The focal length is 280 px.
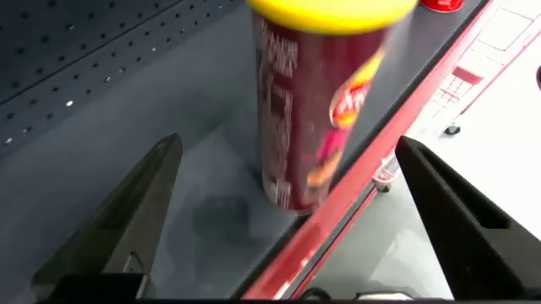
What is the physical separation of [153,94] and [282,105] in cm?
26.3

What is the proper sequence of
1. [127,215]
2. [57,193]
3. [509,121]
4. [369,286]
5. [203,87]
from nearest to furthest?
[127,215] < [57,193] < [203,87] < [369,286] < [509,121]

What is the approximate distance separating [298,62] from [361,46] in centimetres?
2.8

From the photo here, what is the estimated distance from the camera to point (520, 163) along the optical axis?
4.403 feet

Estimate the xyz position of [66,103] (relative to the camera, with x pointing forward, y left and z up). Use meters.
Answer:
(0.335, 0.249, 0.064)

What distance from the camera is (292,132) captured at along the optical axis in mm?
171

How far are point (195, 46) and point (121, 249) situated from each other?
1.278ft

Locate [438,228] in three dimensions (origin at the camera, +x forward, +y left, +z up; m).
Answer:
(0.098, -0.060, -0.026)

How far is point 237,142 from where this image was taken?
1.039ft

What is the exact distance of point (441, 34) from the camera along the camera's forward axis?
40.4 centimetres

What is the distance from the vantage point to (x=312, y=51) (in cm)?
12.0

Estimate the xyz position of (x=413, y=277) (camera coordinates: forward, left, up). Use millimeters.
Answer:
(1144, -594, -504)

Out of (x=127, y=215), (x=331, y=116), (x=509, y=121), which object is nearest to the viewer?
(x=127, y=215)

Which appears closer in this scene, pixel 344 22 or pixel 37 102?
pixel 344 22

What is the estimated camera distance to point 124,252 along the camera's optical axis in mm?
75

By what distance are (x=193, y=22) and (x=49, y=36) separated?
0.610 ft

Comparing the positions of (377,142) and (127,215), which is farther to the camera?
(377,142)

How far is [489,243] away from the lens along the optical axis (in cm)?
7.5

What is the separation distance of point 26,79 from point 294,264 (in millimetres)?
342

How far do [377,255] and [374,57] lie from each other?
3.977 ft

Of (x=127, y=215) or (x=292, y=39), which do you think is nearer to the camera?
(x=127, y=215)

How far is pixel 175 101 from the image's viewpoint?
1.152ft

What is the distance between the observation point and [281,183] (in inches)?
9.00
